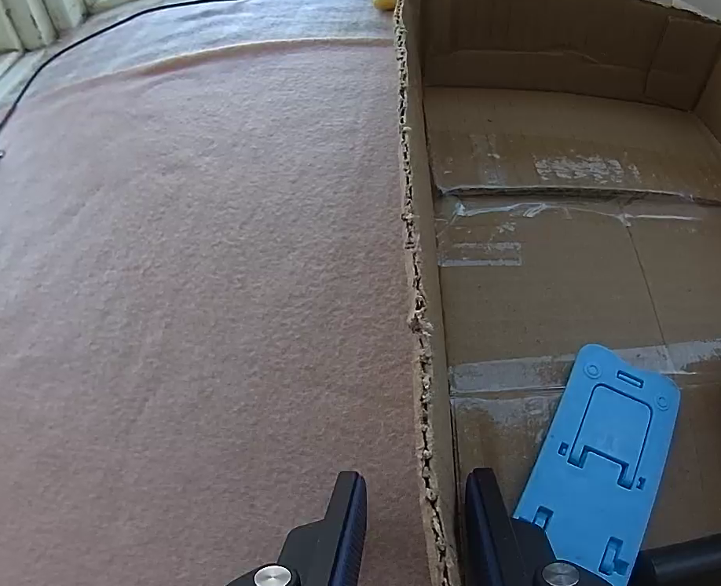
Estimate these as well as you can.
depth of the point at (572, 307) About 15.3 cm.
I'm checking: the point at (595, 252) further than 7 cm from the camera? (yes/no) Yes.
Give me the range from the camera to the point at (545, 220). About 17.4 cm.
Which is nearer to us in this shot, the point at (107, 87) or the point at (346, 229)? The point at (346, 229).
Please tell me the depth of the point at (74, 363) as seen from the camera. About 16.4 cm.
